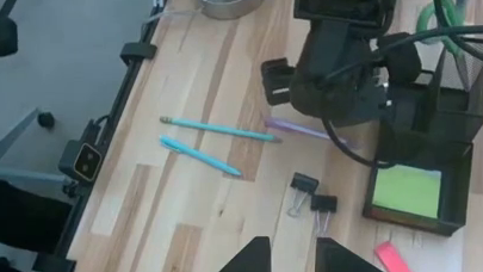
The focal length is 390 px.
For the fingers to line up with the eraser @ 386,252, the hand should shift 5.7 inches to the right.
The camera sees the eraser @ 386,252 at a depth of 18.0 inches.
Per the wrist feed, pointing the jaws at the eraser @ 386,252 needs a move down.
